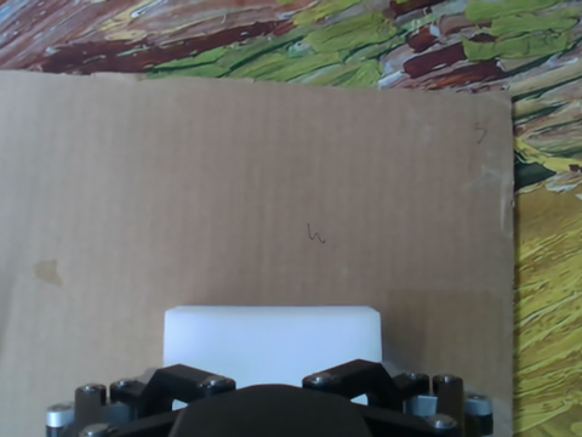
Less than 50 cm from the camera: is that where the spot at <55, 33> is? (yes/no)
Yes

Find the real distance, not the image one, between the spot at <55, 33> and the spot at <475, 158>.
23.5 cm

Checking: how far is the spot at <405, 113> from my camera right now?
29.5 cm

I want to know how far the spot at <534, 168> is from the camera.
29.9 cm

